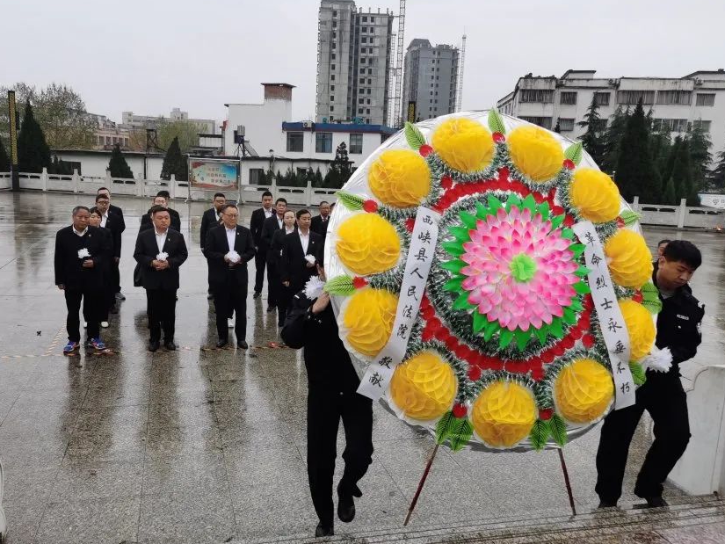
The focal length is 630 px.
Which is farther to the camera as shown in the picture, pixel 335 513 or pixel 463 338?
pixel 335 513

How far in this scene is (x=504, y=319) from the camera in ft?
9.06

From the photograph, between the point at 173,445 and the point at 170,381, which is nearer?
the point at 173,445

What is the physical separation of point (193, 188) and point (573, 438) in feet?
96.1

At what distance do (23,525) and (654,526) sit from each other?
11.2 ft

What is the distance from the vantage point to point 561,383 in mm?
2935

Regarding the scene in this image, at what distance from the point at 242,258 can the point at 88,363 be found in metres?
1.98

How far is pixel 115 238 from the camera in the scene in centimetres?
890

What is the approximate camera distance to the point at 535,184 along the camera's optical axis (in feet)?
10.0

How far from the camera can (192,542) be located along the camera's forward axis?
3303mm

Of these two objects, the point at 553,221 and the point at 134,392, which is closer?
the point at 553,221

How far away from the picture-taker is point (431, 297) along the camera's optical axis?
2.83 meters

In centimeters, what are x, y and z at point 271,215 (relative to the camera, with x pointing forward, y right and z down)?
(948, -137, -85)

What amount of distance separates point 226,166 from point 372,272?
2898cm

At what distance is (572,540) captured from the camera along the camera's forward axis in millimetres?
3112

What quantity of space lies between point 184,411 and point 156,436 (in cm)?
53

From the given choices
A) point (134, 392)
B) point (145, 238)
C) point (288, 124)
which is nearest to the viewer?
point (134, 392)

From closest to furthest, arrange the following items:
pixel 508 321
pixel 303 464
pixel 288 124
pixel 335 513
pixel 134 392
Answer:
pixel 508 321 → pixel 335 513 → pixel 303 464 → pixel 134 392 → pixel 288 124

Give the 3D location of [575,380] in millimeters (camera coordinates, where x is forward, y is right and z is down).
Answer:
(2943, 991, 504)

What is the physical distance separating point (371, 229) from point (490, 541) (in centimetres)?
164

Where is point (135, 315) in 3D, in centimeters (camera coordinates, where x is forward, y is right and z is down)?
(846, -309, 60)

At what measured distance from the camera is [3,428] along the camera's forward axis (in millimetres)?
4712

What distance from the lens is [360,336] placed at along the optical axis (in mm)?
2676
